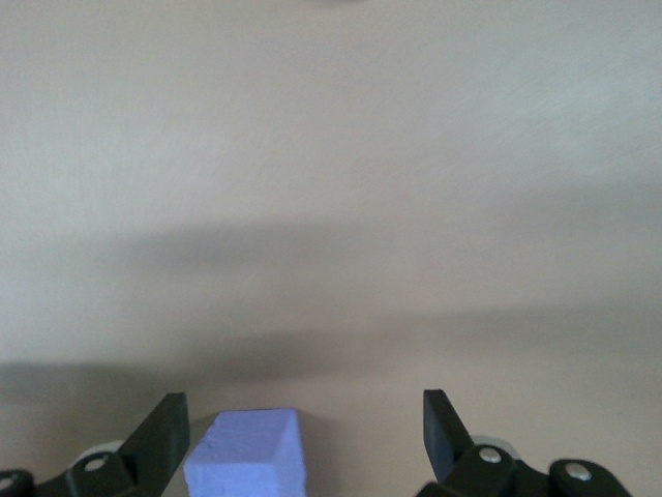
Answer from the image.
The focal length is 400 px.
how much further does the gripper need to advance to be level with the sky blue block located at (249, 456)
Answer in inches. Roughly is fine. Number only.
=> 3
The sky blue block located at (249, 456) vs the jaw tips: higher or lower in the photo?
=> lower
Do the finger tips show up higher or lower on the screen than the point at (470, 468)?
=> higher
